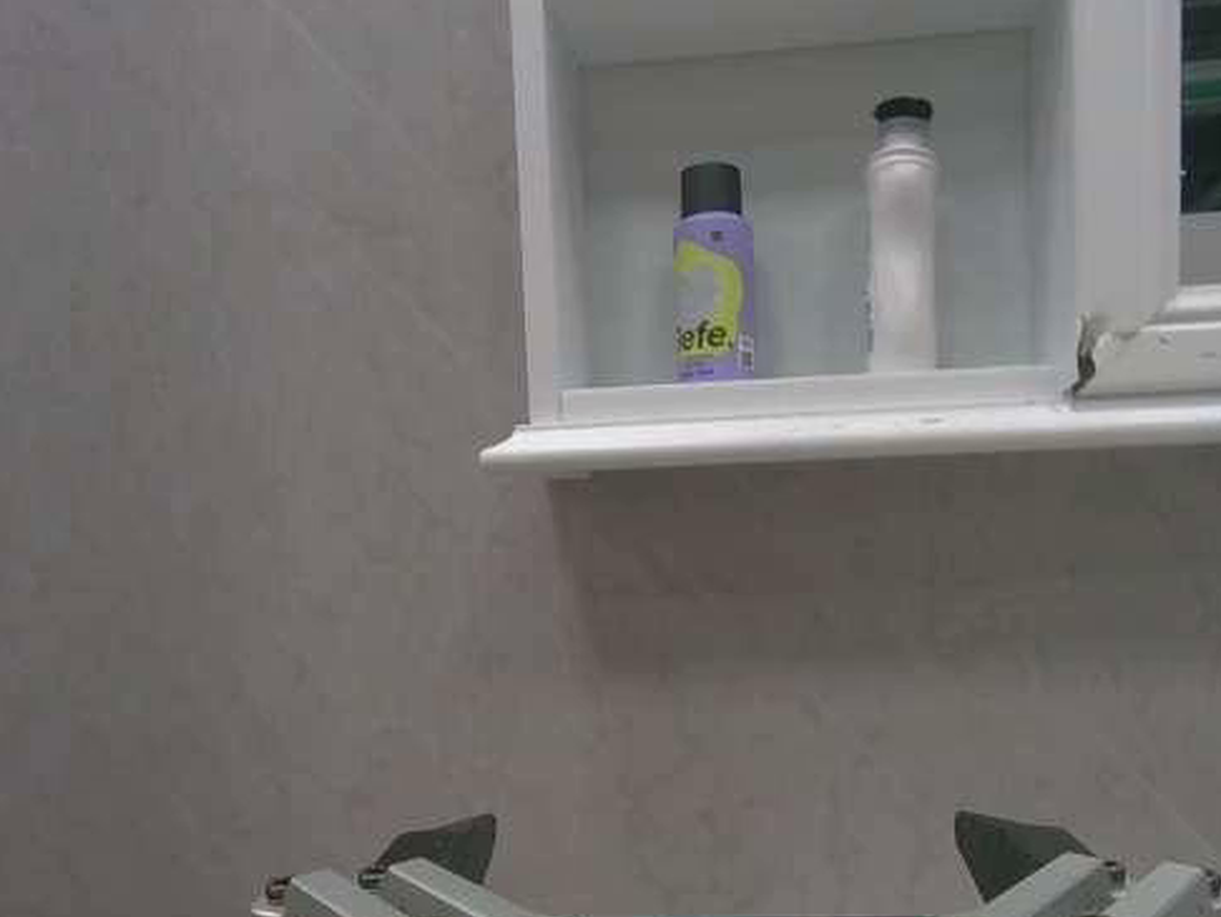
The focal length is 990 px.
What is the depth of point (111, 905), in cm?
67.4
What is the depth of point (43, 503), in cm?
65.3
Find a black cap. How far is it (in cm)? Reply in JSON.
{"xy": [709, 184], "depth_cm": 52.3}
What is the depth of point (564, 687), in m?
0.625
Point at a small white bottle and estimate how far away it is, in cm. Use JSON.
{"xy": [905, 172], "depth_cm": 50.8}
